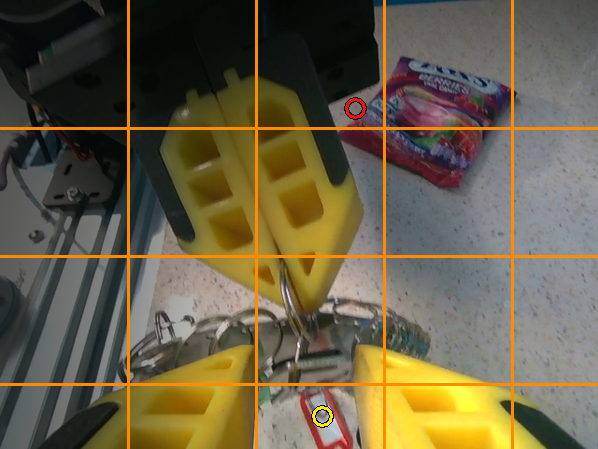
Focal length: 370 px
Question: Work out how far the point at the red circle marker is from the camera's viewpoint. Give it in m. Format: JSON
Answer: {"answer_m": 0.41}

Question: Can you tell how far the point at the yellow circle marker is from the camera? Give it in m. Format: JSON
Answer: {"answer_m": 0.24}

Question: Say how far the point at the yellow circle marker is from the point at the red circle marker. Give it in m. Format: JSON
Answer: {"answer_m": 0.31}

